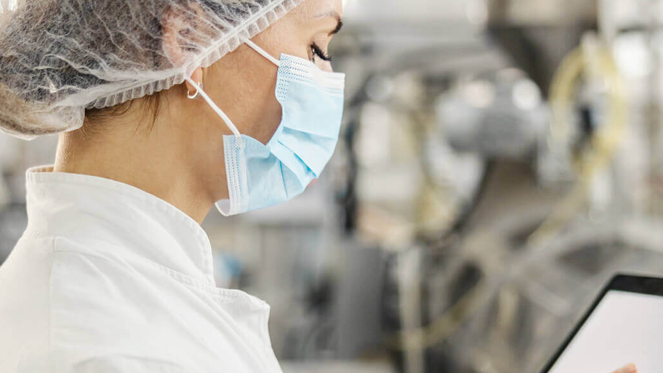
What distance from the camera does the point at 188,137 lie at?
29.4 inches

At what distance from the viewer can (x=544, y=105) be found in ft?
8.51

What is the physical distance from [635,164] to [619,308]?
177 inches

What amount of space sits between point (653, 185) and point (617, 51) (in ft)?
4.98

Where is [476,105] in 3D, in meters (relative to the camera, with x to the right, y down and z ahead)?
(0.43, -0.24, 2.62)

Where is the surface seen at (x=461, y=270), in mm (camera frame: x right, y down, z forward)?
(408, 264, 2759)

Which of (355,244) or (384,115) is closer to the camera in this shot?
(355,244)

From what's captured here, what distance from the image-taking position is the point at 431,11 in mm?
2913

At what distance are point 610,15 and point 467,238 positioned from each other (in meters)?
0.83

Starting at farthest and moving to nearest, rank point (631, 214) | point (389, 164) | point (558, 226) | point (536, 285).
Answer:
point (389, 164), point (631, 214), point (558, 226), point (536, 285)

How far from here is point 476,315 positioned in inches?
96.5

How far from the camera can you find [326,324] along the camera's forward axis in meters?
3.51

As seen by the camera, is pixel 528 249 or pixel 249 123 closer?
pixel 249 123

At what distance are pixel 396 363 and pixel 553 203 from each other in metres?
0.75

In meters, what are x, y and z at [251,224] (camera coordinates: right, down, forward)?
(-0.39, 0.18, 4.28)

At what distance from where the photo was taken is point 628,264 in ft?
5.80

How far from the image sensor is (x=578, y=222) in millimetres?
2546

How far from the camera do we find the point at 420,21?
291 cm

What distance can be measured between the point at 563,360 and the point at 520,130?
1747 millimetres

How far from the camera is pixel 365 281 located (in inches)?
118

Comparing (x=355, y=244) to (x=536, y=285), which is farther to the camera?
(x=355, y=244)

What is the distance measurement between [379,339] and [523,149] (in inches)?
34.3

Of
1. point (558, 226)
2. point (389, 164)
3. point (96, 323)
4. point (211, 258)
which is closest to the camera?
point (96, 323)
